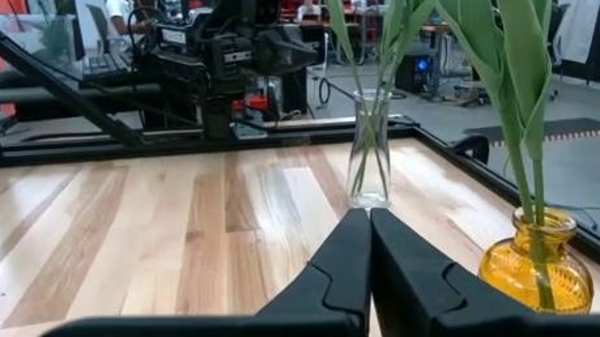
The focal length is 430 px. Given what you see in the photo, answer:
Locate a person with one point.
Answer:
(122, 0)

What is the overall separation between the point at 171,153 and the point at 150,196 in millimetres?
173

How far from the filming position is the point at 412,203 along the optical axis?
54.7 centimetres

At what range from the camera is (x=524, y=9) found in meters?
0.181

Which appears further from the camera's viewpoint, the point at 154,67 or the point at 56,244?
the point at 154,67

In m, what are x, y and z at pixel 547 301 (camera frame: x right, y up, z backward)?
(0.136, -0.073, -0.224)

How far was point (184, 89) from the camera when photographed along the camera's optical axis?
3.453 ft

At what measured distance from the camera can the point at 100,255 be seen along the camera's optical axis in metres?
0.457

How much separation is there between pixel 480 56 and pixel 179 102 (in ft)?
3.067

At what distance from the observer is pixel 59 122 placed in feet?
3.205

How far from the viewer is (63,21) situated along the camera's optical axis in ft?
3.722

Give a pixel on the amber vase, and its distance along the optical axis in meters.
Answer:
(537, 269), 0.230 meters

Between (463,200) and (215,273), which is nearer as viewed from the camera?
(215,273)

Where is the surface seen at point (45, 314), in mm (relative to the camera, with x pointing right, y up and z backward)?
(-214, -123, -374)

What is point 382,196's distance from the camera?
540 mm

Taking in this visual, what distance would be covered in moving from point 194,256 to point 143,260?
5.0 centimetres

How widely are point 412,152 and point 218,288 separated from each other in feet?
1.485

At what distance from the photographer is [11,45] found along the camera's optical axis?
66.8 cm

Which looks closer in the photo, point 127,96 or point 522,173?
point 522,173
